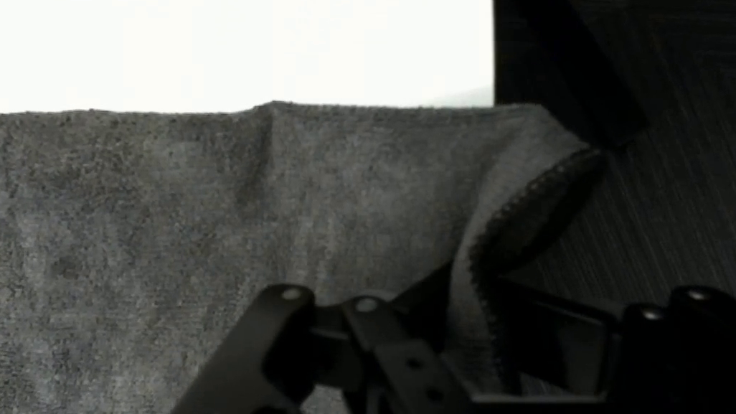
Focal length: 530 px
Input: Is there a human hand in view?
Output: No, there is no human hand in view.
Input: Point (192, 392) or point (112, 105): which one is farther away from the camera?
Output: point (112, 105)
Input: Estimate the distance that separates point (192, 392) and the cloth located at (144, 211). Measure in centimetres.
Output: 11.1 centimeters
Input: What's the camera's distance to the cloth located at (144, 211), in centimetres?
Output: 18.7 centimeters
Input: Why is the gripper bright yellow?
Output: The gripper isn't yellow; it is black.
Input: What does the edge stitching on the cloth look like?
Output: The folded edge has a row of dark, evenly repeated stitches.
Input: Depth reading at point (686, 6), in centimetres?
Output: 85.4 centimeters
